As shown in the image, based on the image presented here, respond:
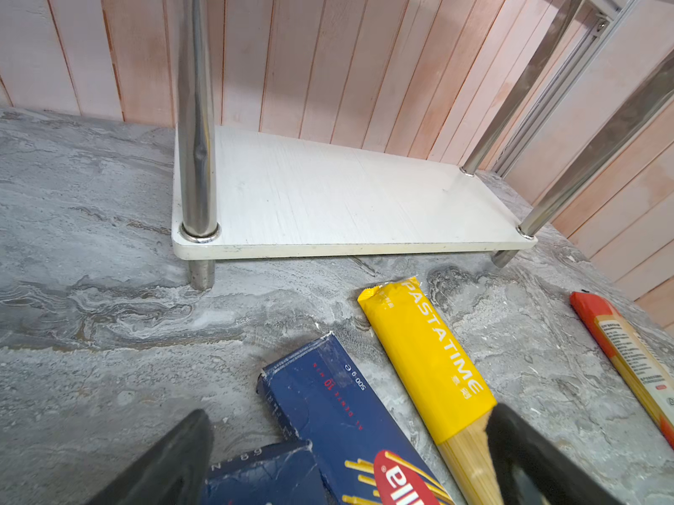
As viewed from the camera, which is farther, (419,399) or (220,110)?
(220,110)

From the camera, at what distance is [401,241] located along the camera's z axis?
12.63 inches

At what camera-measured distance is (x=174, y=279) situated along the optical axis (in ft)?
0.915

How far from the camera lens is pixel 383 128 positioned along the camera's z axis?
63.2 cm

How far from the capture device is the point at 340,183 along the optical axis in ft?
1.188

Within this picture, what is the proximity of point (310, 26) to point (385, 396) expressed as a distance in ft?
1.674

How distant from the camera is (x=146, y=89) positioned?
440mm

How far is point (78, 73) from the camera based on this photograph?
402mm

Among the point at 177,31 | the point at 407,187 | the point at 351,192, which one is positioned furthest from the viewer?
the point at 407,187

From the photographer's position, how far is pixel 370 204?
13.87 inches

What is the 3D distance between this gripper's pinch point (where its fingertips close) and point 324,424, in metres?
0.120

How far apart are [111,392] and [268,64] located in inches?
18.40

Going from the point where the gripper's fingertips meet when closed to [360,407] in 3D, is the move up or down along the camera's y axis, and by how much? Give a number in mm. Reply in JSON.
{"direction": "down", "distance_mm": 55}

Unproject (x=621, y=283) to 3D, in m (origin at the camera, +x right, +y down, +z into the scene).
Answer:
(0.654, 0.067, 0.617)

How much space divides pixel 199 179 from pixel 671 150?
858 millimetres

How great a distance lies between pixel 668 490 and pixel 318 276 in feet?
1.450

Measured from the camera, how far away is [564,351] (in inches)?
15.12

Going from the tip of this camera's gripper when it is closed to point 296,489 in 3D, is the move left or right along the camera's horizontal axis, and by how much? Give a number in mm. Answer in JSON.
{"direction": "left", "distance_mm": 24}

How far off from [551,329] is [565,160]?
0.514 meters

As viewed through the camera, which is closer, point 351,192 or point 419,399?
point 419,399

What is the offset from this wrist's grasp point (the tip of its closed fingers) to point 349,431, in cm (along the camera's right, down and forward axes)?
(0.6, 6.4, 10.3)

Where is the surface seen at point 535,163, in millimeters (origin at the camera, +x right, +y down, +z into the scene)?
(550, -230, 766)

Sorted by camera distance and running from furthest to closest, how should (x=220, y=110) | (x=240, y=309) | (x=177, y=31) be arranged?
(x=220, y=110)
(x=240, y=309)
(x=177, y=31)

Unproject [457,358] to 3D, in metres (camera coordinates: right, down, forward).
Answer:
(0.123, 0.102, 0.280)

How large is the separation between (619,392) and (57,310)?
0.634 m

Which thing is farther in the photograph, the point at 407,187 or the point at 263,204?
the point at 407,187

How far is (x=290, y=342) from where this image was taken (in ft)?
0.889
